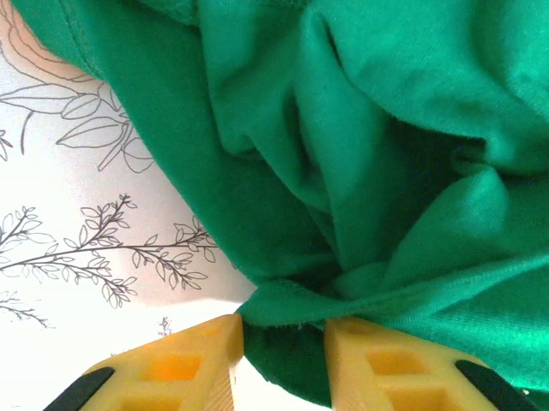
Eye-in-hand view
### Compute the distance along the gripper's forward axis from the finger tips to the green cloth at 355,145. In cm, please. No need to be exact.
That'd be 1 centimetre.

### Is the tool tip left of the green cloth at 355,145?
Yes

